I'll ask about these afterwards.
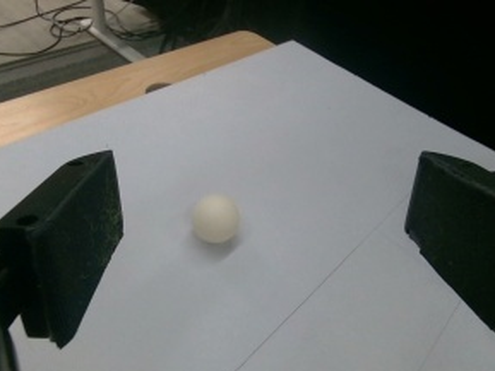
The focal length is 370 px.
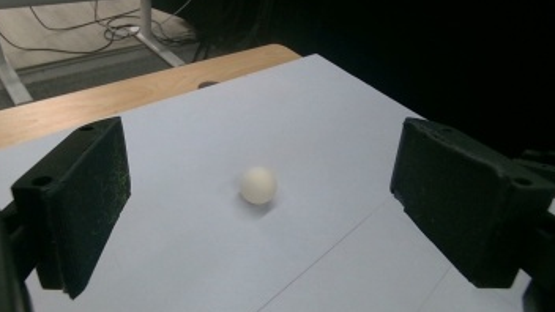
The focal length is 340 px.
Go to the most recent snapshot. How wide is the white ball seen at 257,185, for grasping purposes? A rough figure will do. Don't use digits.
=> Four centimetres.
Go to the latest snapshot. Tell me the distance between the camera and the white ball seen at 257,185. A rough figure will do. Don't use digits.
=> Thirty-five centimetres.
